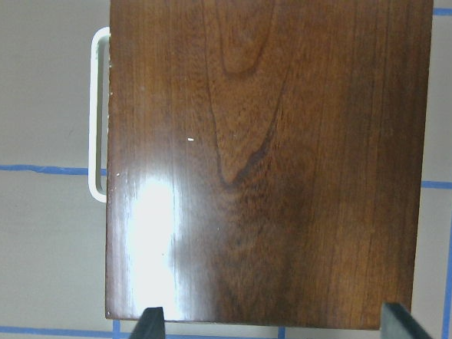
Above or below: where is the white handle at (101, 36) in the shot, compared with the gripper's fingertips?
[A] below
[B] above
B
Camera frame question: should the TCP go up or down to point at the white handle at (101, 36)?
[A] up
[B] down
A
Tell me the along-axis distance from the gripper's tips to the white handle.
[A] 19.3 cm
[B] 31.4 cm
A
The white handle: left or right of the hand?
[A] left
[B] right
A
